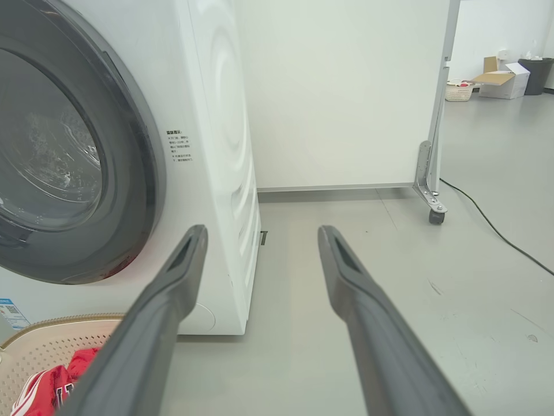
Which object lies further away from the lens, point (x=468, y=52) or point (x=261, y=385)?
It's point (x=468, y=52).
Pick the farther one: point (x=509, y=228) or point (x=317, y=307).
Point (x=509, y=228) is more distant.
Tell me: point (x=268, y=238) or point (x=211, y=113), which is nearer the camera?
The nearer one is point (x=211, y=113).
